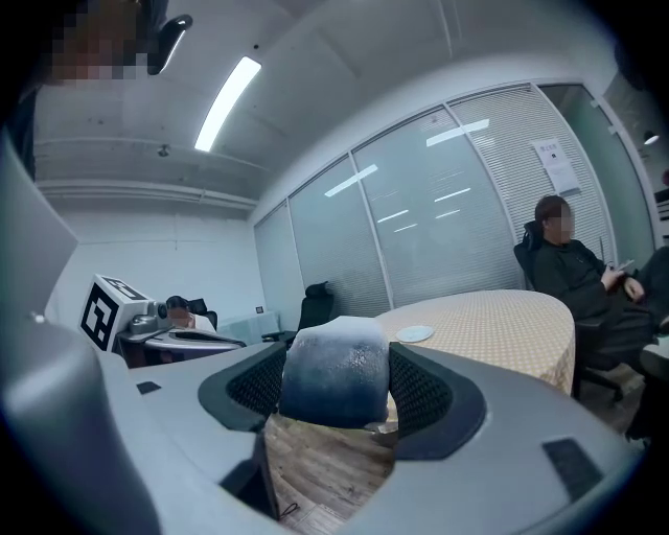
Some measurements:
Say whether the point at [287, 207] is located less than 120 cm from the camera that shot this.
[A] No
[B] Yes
A
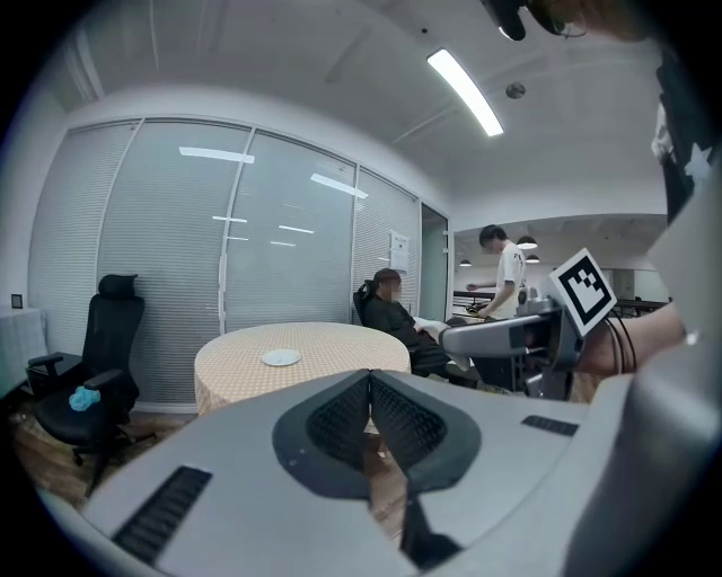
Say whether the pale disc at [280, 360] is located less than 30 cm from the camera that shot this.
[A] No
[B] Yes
A
